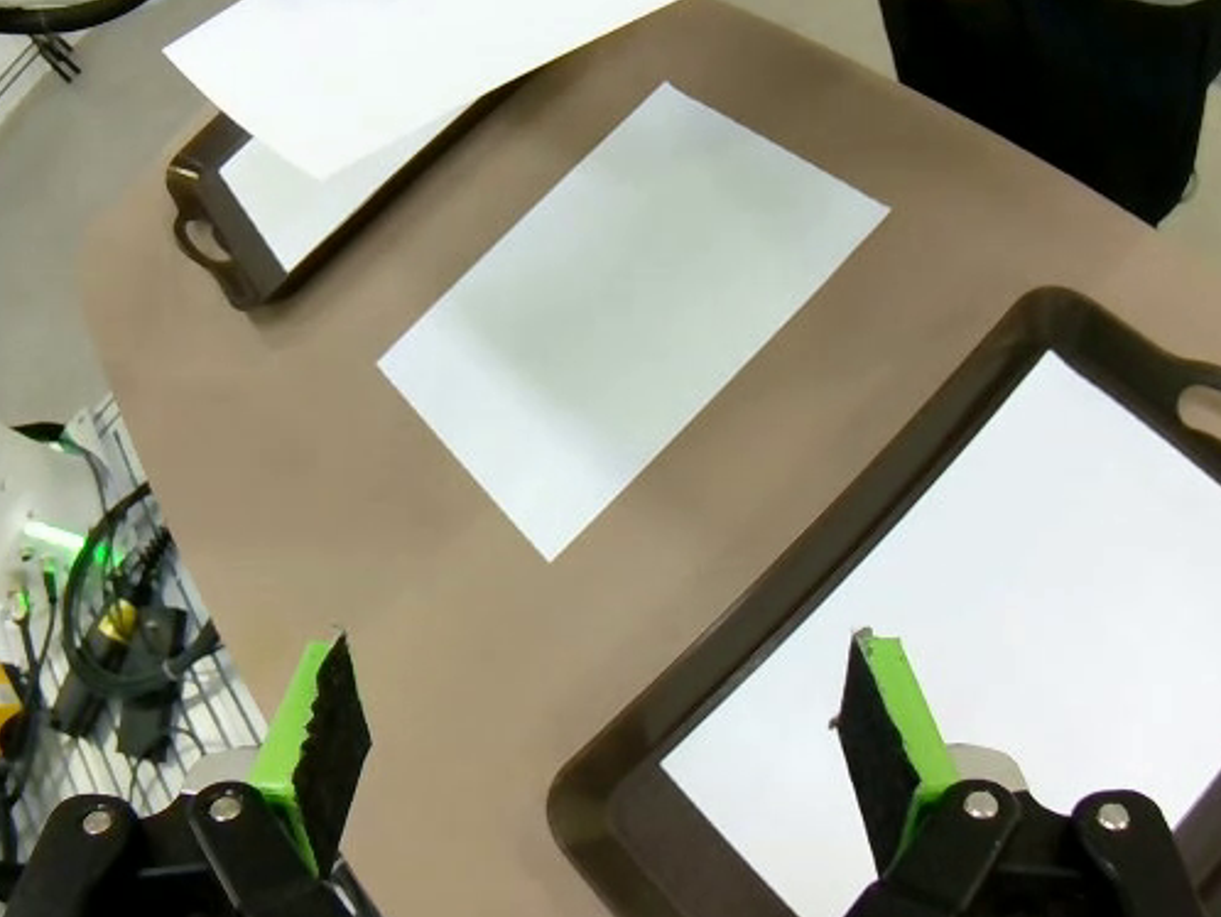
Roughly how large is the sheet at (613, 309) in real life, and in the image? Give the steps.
Real size: about 29.5 cm
Edges: (461, 465), (776, 145)
Size in pixels = sqrt((776 - 461)^2 + (465 - 145)^2) = 449 px
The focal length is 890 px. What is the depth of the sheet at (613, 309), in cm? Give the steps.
Distance = focal length * real size / size in pixels = 890 * 29.5 / 449 = 58.5 cm
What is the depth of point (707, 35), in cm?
64.3
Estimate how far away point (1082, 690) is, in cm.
35.9
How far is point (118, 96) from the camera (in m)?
2.915
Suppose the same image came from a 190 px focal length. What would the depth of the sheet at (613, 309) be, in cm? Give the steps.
Distance = focal length * real size / size in pixels = 190 * 29.5 / 449 = 12.5 cm
